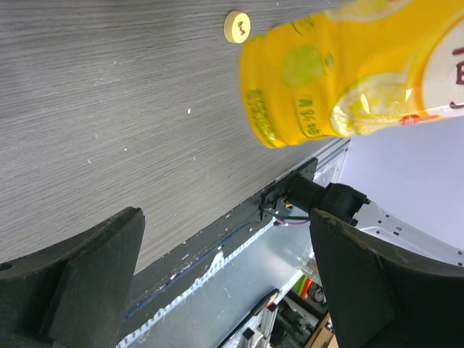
Q1. Would a 0.5 meters advance of the TCP along its approach vector fall short of the yellow cap?
A1. Nope.

Q2. What distance along the pointing axis separates the jaws from the yellow bottle (meters)? Round it.
A2. 0.03 meters.

Q3. If I wanted my jaws lined up with the yellow cap, how far would I slide sideways (meters)? Round it.
A3. Right by 0.01 meters.

Q4. With a tolerance of 0.05 meters, is the gripper pointed at the yellow bottle?
A4. Nope.

